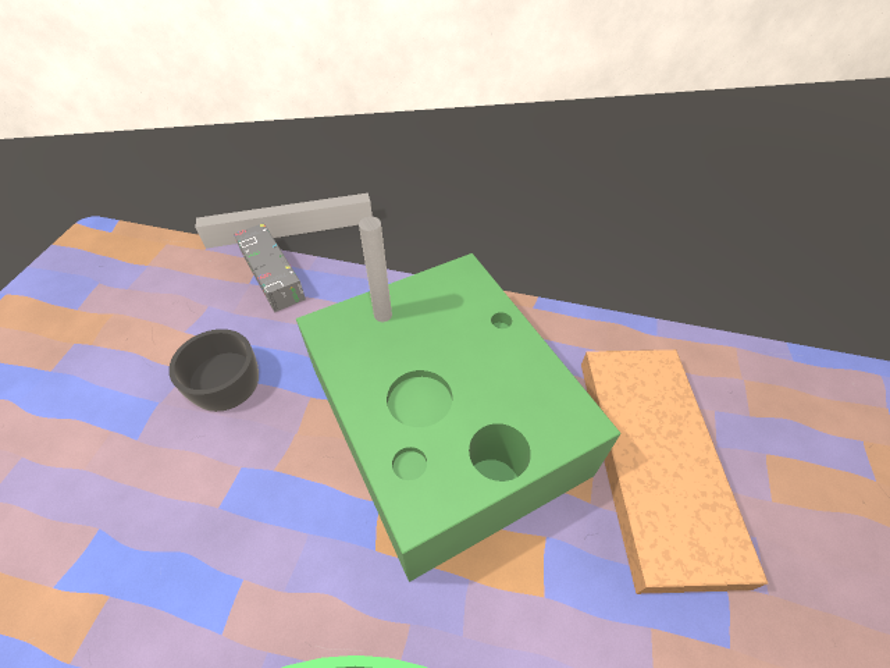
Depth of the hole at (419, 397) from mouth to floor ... 0.6 centimeters
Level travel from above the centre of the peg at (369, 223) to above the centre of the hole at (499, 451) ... 10.5 centimeters
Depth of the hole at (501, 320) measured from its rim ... 0.9 centimeters
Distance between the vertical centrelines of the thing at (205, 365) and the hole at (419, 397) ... 13.8 centimeters
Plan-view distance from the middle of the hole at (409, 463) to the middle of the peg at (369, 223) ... 9.3 centimeters
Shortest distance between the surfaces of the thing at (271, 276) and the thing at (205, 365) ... 3.8 centimeters
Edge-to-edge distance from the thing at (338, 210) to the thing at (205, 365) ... 11.3 centimeters
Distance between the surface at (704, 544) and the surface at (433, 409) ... 15.1 centimeters
